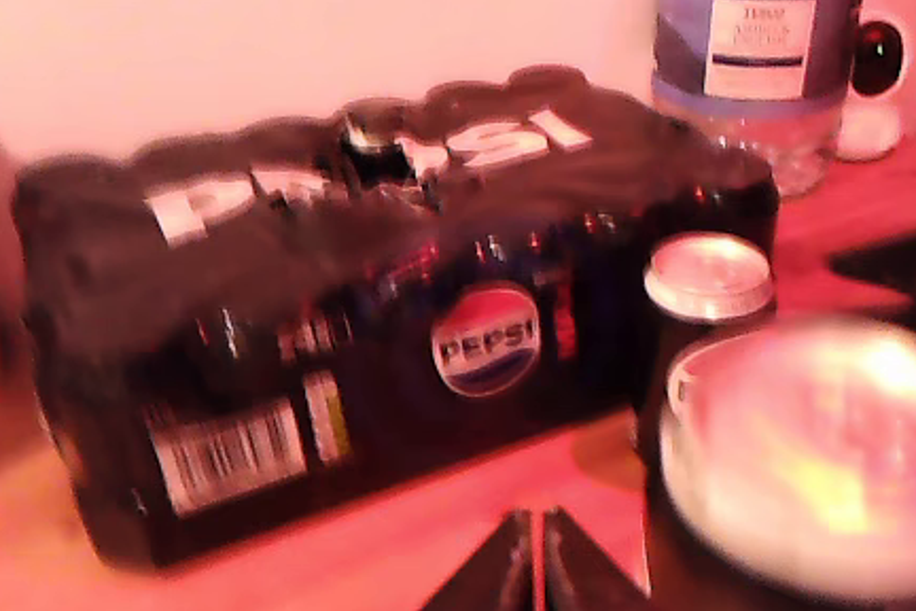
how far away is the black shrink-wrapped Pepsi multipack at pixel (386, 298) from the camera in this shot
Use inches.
17.5 in
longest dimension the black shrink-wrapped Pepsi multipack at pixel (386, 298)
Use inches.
15.2 in
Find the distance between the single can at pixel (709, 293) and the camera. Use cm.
43.5 cm
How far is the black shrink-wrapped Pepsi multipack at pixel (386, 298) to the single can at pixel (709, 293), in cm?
14.8 cm
